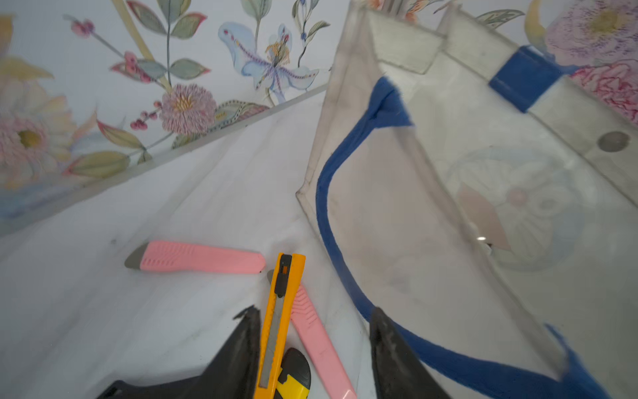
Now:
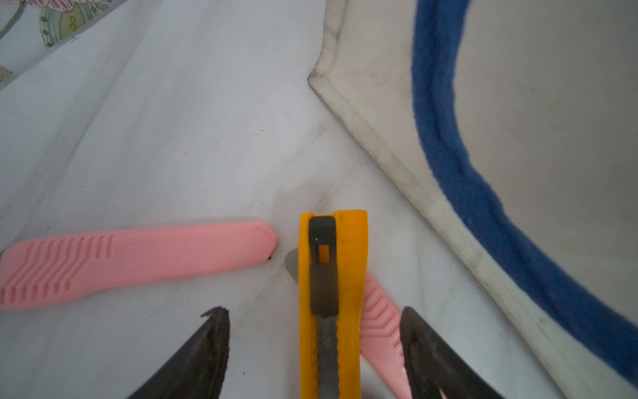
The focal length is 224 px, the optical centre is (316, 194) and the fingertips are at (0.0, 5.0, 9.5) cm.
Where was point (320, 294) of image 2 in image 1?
[279, 286]
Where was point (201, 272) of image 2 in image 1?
[229, 271]
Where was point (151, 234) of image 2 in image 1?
[211, 249]
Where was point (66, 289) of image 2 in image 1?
[171, 265]
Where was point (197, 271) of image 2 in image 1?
[228, 270]
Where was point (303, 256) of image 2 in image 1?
[276, 268]
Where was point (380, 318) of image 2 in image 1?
[303, 305]
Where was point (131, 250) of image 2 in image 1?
[200, 254]
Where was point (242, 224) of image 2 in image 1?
[251, 253]
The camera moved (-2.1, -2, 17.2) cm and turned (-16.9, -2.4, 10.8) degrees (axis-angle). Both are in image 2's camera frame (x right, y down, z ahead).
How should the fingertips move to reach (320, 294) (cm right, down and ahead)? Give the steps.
Same point in image 1: (279, 286)
Lens distortion: small, but non-square pixels can throw off triangulation
Depth by eye ≈ 10.4 cm
Right of the camera ≈ 0.2 cm
Down from the camera ≈ 4.3 cm
Offset = (right, down, depth) - fingertips = (0.2, 4.3, 10.4) - (0.0, 5.0, 9.5) = (0.2, -0.7, 0.9) cm
If I closed now, would that point be between the fingertips? maybe
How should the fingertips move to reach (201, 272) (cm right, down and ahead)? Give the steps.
Same point in image 1: (229, 271)
Lens distortion: small, but non-square pixels can throw off triangulation
Depth by eye ≈ 12.5 cm
Right of the camera ≈ -6.4 cm
Down from the camera ≈ 4.1 cm
Offset = (right, down, depth) - fingertips = (-6.4, 4.1, 12.5) - (0.0, 5.0, 9.5) = (-6.4, -0.9, 3.0) cm
If I closed now, would that point be between the fingertips? no
